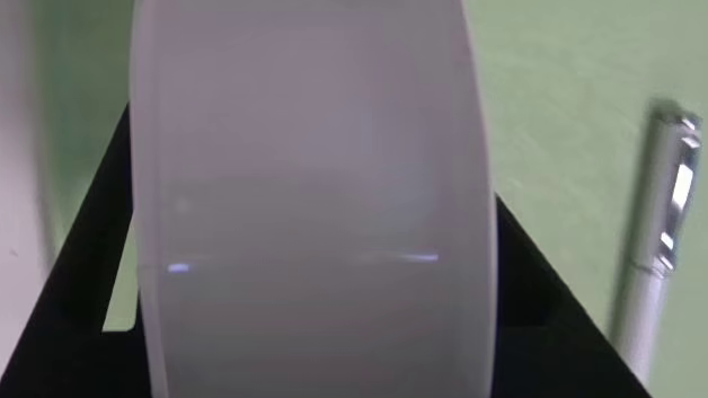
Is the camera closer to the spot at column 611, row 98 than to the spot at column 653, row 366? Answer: yes
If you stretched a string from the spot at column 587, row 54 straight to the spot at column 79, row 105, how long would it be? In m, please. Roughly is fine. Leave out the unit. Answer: 0.14
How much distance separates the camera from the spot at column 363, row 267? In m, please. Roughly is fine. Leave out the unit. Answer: 0.08
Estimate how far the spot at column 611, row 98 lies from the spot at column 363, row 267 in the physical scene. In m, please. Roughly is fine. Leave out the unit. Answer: 0.17
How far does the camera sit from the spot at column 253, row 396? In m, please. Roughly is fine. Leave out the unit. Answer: 0.08
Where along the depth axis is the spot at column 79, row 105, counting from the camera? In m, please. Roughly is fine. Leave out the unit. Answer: 0.19
